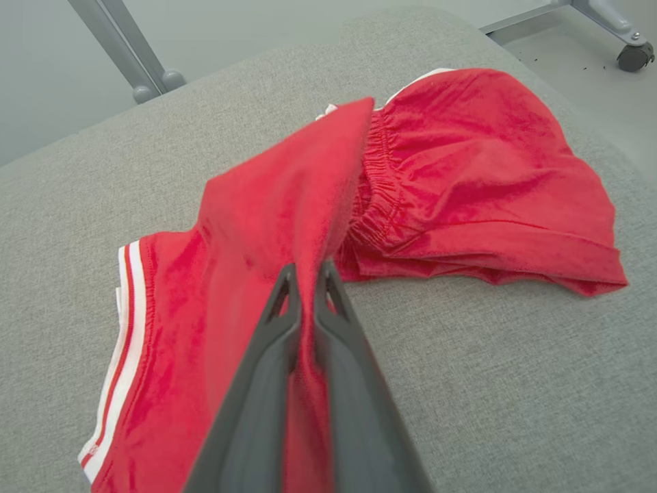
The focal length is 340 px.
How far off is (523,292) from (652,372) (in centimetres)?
7.5

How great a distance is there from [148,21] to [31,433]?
0.596m

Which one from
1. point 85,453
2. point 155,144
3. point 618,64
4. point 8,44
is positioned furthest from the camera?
point 618,64

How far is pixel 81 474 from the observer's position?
0.612 feet

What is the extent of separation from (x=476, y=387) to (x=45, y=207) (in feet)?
1.248

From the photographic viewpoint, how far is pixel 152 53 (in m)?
0.555

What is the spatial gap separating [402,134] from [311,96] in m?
0.123

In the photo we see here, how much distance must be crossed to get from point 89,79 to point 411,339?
26.49 inches

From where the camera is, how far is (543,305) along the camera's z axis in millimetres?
208

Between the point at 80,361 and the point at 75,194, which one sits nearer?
the point at 80,361

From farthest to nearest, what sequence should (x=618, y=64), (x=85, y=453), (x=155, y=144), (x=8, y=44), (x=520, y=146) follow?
1. (x=618, y=64)
2. (x=8, y=44)
3. (x=155, y=144)
4. (x=520, y=146)
5. (x=85, y=453)

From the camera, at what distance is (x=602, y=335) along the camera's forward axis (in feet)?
0.655

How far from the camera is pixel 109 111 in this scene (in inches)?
23.44

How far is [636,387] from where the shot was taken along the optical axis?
188 millimetres

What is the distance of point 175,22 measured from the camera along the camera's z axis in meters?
0.530

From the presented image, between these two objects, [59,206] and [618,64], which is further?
[618,64]

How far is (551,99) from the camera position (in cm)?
30.0

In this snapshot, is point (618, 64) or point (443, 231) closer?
point (443, 231)

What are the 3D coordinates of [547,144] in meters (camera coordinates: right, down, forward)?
(0.141, -0.066, 0.229)

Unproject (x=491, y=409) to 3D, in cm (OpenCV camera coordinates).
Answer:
(8.8, 8.9, 18.9)

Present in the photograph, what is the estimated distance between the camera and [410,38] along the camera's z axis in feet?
1.130

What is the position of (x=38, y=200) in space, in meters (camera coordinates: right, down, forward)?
(-0.282, -0.045, 0.294)

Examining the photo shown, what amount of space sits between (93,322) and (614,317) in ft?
1.104
